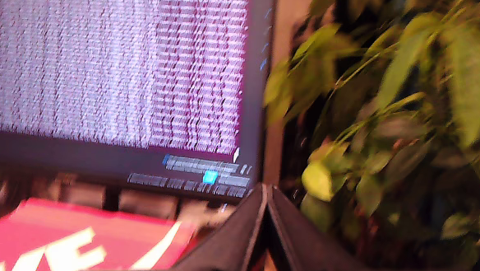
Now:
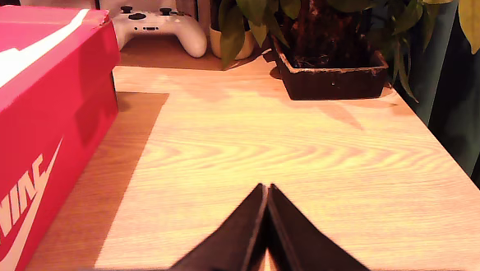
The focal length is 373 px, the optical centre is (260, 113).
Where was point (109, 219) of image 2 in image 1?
out of view
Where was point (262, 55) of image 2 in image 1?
hidden
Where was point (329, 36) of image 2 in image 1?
[387, 255]
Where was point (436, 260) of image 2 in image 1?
out of view
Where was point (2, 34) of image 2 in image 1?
[110, 252]
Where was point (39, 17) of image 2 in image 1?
[139, 233]
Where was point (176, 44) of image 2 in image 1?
hidden
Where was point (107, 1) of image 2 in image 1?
hidden
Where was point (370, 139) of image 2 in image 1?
out of view
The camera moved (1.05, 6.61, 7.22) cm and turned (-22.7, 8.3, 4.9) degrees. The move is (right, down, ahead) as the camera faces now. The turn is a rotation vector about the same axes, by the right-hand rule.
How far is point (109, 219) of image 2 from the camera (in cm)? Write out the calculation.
Match in image 1: out of view, so can't triangulate
Estimated depth ≈ 28.3 cm
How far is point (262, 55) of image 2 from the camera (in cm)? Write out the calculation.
Match in image 1: hidden, so can't triangulate
Estimated depth ≈ 56.0 cm
